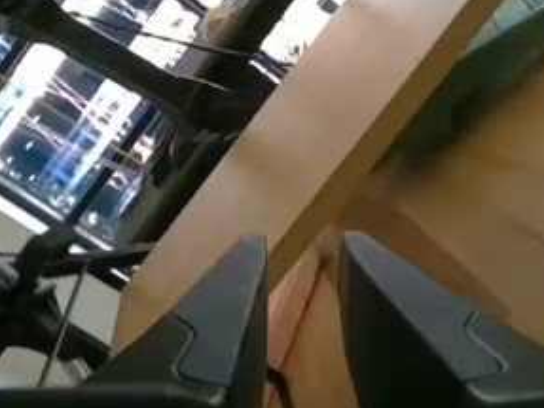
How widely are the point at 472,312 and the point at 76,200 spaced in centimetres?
389.4

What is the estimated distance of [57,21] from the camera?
0.675 m

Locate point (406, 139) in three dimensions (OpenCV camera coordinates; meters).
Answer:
(0.119, -0.058, 0.549)

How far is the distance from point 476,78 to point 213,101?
35.0 cm

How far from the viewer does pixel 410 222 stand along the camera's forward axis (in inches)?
18.38

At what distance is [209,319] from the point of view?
72mm

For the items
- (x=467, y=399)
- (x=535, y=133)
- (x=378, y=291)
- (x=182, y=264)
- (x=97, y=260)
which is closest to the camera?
(x=467, y=399)

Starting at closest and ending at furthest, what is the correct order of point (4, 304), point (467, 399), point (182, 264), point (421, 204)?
point (467, 399)
point (182, 264)
point (421, 204)
point (4, 304)

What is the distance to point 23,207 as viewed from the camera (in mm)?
3690

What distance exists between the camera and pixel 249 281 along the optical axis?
84 mm

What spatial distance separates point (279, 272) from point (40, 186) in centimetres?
373.6

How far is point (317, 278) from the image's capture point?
54.5 cm

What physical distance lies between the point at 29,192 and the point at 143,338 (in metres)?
3.931

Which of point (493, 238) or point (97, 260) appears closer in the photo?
point (493, 238)

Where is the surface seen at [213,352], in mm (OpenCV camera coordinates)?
(-6, 15, 65)

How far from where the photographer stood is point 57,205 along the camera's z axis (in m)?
3.762

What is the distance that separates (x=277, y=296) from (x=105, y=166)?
10.892ft

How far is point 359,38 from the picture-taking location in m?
0.332

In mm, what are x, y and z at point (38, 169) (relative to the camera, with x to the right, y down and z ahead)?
(-1417, -209, 3678)

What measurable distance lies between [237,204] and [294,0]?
956 millimetres

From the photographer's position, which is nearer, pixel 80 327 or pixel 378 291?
pixel 378 291

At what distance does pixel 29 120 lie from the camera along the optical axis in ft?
11.703

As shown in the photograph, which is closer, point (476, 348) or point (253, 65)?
point (476, 348)
